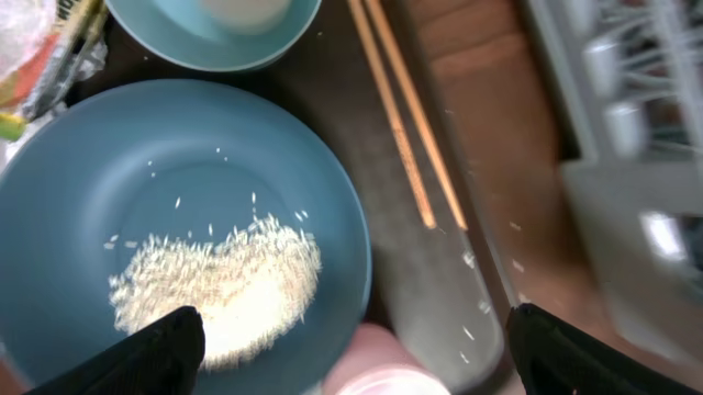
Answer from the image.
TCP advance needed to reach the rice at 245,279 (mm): 120
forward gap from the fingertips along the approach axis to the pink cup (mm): 52
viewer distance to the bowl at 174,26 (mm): 205
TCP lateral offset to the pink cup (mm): right 12
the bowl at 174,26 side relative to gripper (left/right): left
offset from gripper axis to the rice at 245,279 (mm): left 72, down 82
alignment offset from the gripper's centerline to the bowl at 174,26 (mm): left 104, up 71
